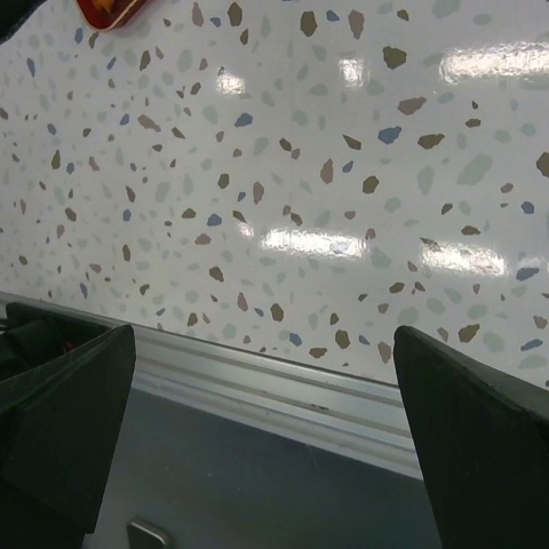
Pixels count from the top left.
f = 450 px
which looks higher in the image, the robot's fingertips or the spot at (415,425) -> The robot's fingertips are higher in the image.
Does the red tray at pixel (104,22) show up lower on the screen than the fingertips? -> No.
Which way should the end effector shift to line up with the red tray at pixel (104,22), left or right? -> Left, I think.
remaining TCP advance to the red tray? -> Around 40.4 cm to go.
